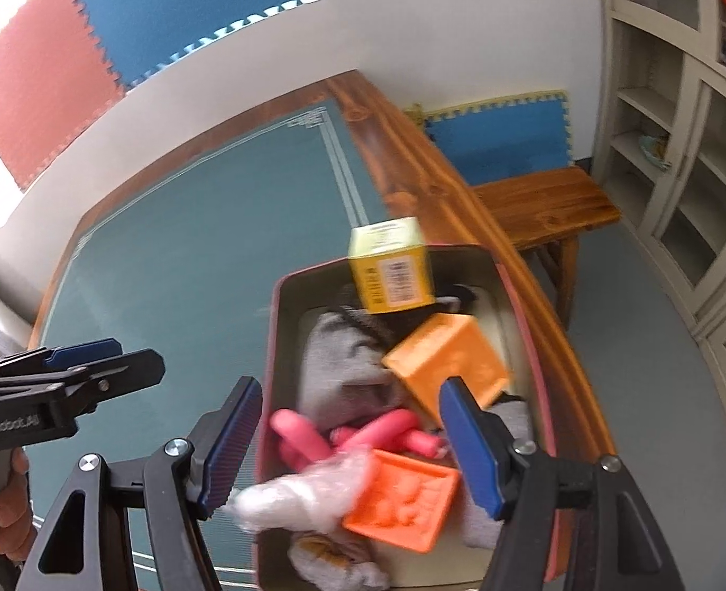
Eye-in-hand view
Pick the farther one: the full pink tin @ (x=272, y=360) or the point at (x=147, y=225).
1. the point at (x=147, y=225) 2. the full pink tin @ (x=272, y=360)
1.
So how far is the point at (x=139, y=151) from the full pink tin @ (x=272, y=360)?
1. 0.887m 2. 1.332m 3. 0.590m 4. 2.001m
1.
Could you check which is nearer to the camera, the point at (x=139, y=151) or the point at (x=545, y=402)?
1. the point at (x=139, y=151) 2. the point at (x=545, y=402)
2.
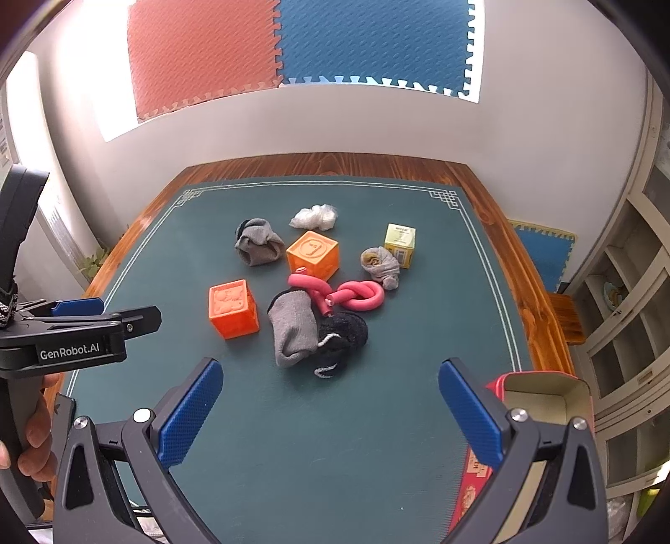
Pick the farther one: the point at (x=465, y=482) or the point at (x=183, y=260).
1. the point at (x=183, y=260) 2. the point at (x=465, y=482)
1.
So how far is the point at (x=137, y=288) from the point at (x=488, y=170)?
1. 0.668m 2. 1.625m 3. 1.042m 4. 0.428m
3.
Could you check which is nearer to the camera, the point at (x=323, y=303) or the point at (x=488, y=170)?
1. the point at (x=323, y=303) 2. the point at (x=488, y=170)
1.
